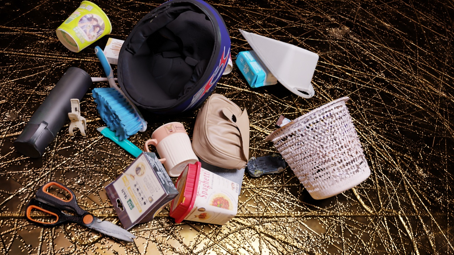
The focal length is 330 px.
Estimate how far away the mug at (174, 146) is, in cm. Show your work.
Opposite edges: (156, 129), (185, 166)
Physical size across the line of sight ≈ 11.2 cm
Apparent size = sqrt((185 - 156)^2 + (166 - 129)^2) = 47 px
Distance = focal length * physical size / apparent size = 330 * 11.2 / 47 = 78.6 cm
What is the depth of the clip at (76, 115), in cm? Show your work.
Opposite edges: (72, 98), (73, 135)
Physical size across the line of sight ≈ 8.6 cm
Apparent size = sqrt((73 - 72)^2 + (135 - 98)^2) = 37 px
Distance = focal length * physical size / apparent size = 330 * 8.6 / 37 = 76.7 cm
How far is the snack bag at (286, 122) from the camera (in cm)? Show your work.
Opposite edges: (275, 131), (309, 112)
Physical size across the line of sight ≈ 11.4 cm
Apparent size = sqrt((309 - 275)^2 + (131 - 112)^2) = 39 px
Distance = focal length * physical size / apparent size = 330 * 11.4 / 39 = 96.5 cm
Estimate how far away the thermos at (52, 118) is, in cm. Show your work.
Opposite edges: (83, 69), (23, 154)
Physical size across the line of sight ≈ 24.5 cm
Apparent size = sqrt((83 - 23)^2 + (154 - 69)^2) = 104 px
Distance = focal length * physical size / apparent size = 330 * 24.5 / 104 = 77.7 cm
